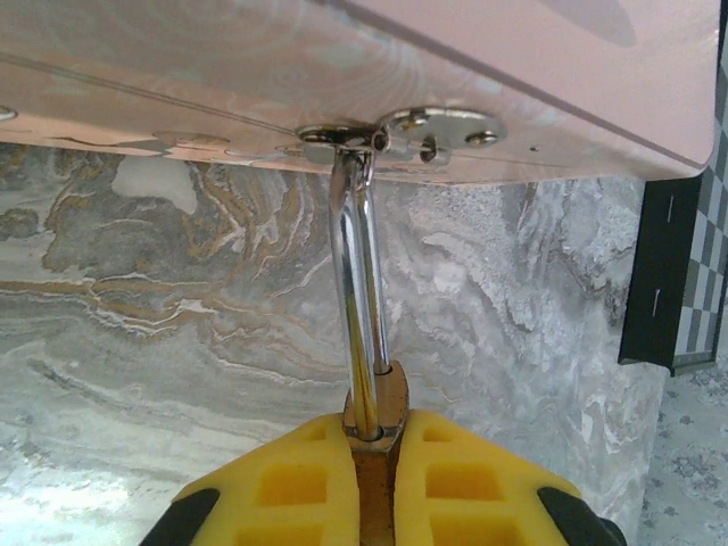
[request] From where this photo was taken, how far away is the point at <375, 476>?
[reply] 0.074 m
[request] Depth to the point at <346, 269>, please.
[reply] 0.070 m
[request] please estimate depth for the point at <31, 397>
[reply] 0.103 m
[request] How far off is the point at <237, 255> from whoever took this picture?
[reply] 0.135 m
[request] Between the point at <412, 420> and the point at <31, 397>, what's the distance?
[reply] 0.089 m
